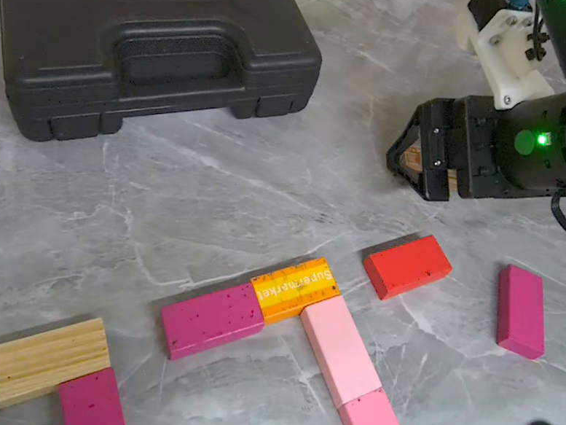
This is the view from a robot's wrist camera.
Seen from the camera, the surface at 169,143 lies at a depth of 38.9 cm.
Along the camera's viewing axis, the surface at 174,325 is 30.3 cm out.
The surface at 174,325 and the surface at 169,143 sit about 14.6 cm from each other.
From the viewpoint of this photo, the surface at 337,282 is 36.1 cm away.
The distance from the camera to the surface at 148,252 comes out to 33.9 cm.
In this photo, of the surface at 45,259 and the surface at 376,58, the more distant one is the surface at 376,58.
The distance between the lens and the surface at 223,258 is 34.9 cm.
